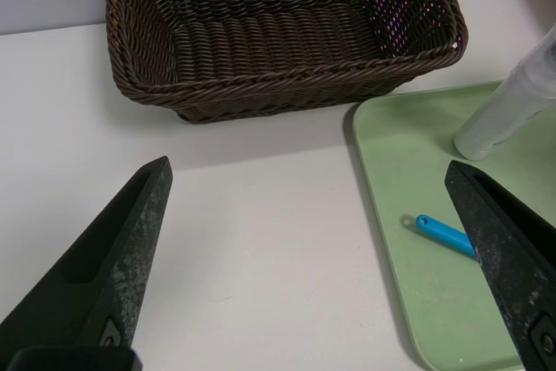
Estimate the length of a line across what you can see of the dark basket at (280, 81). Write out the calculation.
Real size ≈ 29.6 cm
Opposite edges: (108, 48), (465, 48)
Size in pixels = 465 - 108 = 357 px
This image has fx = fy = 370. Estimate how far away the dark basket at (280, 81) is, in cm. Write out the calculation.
Distance from the camera = focal length · real size / size in pixels = 370 · 29.6 / 357 = 30.7 cm
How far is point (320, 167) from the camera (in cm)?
37.2
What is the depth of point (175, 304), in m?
0.318
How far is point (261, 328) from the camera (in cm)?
31.1
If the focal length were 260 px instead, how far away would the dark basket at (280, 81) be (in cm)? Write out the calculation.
Distance from the camera = focal length · real size / size in pixels = 260 · 29.6 / 357 = 21.6 cm
